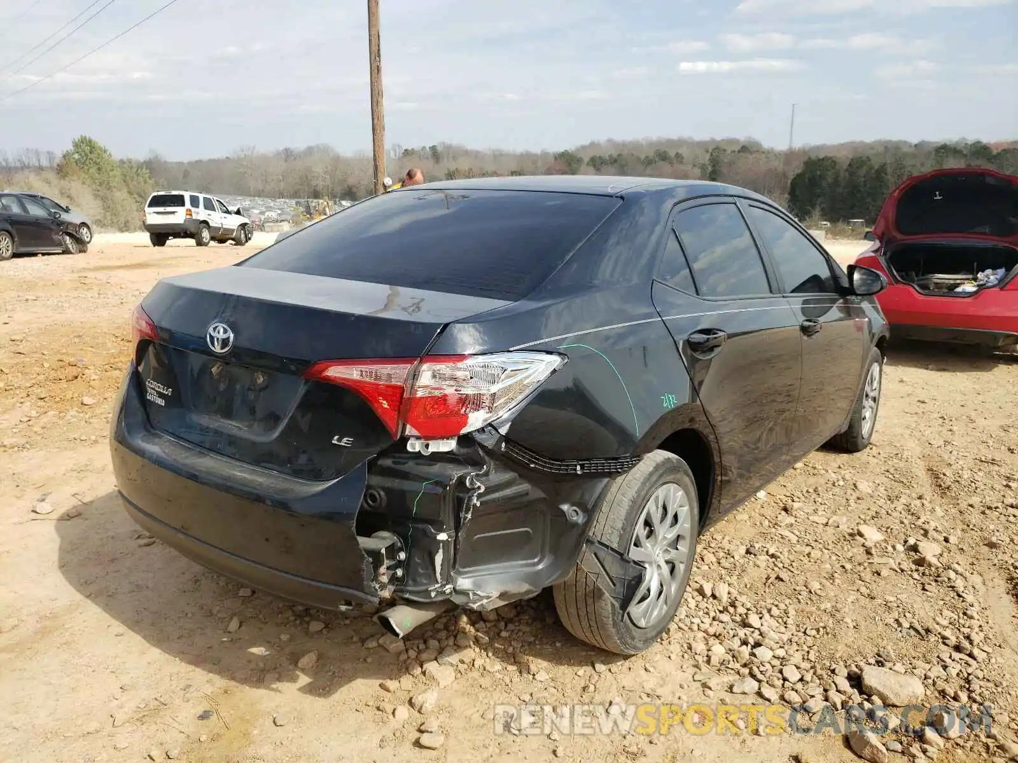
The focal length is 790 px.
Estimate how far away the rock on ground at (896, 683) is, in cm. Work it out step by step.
Edge pixels: (861, 678), (924, 696)
Actual size ≈ 22.2 cm
Size in pixels = √((924 - 861)² + (696 - 678)²) = 66 px
Depth = focal length × actual size / size in pixels = 790 × 22.2 / 66 = 265.7 cm
